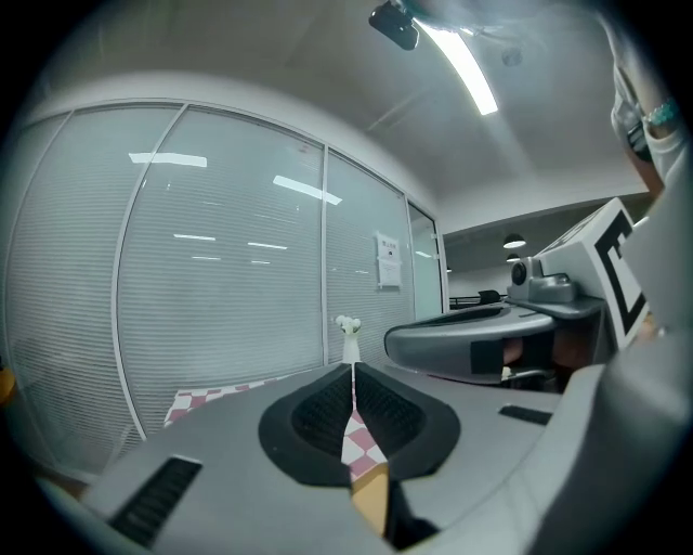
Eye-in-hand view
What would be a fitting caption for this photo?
Gripper's view of a glass-walled office
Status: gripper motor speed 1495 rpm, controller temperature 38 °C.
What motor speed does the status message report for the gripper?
The reported gripper motor speed is 1495 rpm.
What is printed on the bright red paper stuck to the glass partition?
The paper is white, not red.
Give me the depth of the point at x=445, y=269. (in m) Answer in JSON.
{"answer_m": 2.30}
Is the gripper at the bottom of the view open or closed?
The jaws look nearly closed, with only a narrow gap between them.
